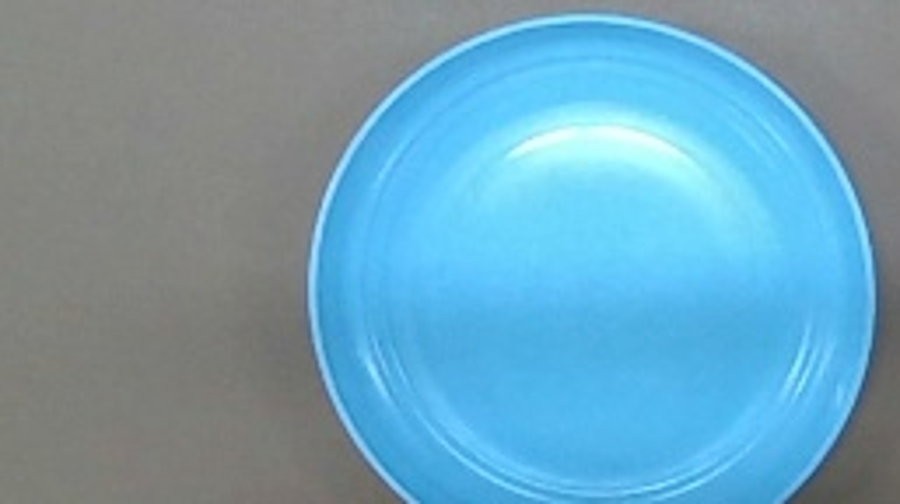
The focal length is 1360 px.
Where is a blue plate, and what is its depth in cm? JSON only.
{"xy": [593, 295], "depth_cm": 49.2}
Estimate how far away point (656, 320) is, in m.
0.492
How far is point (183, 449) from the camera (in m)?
0.514
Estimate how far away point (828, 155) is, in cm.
46.0
